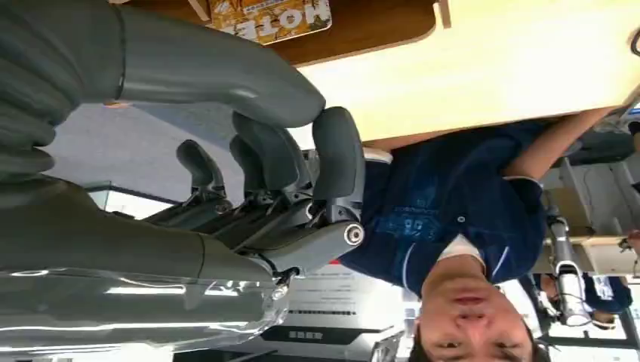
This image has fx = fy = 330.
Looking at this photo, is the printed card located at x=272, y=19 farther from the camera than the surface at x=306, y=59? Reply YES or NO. NO
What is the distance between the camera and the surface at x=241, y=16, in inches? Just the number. 6.3
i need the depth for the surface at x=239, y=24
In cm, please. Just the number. 16.1
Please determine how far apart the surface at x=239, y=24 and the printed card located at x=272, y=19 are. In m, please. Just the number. 0.017
